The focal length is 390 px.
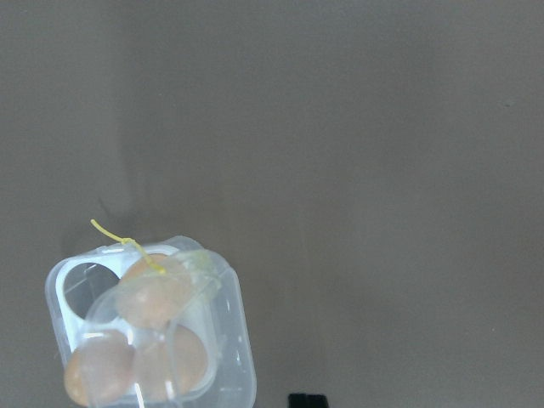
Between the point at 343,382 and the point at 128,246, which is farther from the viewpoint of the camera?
the point at 343,382

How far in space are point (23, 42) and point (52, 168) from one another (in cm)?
8.8

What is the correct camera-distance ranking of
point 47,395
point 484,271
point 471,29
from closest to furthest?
point 471,29 < point 484,271 < point 47,395

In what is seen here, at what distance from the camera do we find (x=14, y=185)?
0.941 feet

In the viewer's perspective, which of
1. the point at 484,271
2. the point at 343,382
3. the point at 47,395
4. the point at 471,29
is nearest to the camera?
the point at 471,29

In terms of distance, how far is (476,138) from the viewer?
0.24 m

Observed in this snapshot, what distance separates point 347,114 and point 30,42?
8.72 inches

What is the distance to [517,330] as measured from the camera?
10.16 inches

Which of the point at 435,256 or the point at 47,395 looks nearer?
the point at 435,256

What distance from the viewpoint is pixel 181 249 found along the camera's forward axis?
0.26 m

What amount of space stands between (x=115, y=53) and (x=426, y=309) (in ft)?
0.89

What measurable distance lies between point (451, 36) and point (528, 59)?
0.05 metres

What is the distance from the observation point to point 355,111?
0.25 metres

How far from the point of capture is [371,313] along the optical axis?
0.27m

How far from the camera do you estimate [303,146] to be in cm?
25.7

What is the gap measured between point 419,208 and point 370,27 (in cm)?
11.8

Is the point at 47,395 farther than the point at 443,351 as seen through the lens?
Yes

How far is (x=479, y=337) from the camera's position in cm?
26.2

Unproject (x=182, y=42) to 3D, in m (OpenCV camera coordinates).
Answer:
(-0.059, -0.105, 0.256)

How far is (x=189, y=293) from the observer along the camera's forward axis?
24.3 cm

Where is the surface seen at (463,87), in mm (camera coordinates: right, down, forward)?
(116, -70, 240)

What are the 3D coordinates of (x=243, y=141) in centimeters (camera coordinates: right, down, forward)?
(-2.0, -4.1, 26.2)

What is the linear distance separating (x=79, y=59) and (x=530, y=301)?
1.114 feet
